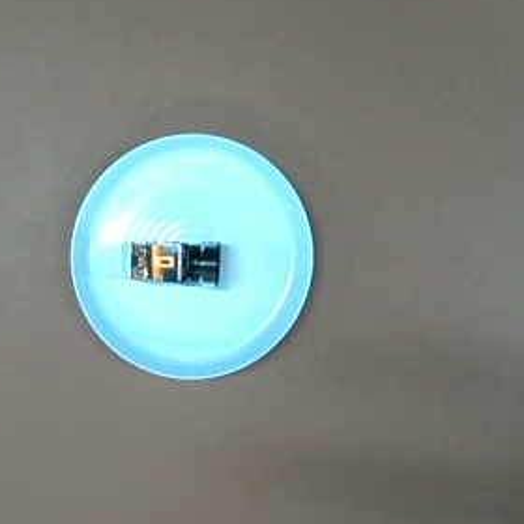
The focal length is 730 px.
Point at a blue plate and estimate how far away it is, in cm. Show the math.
Location: (186, 188)
Endpoints: (192, 135), (192, 378)
Apparent span = 378 − 135 = 243 px
Actual span ≈ 18.6 cm
Distance = focal length × actual span / apparent span = 730 × 18.6 / 243 = 55.9 cm
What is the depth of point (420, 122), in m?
0.546
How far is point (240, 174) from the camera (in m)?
0.554
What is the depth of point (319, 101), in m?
0.550
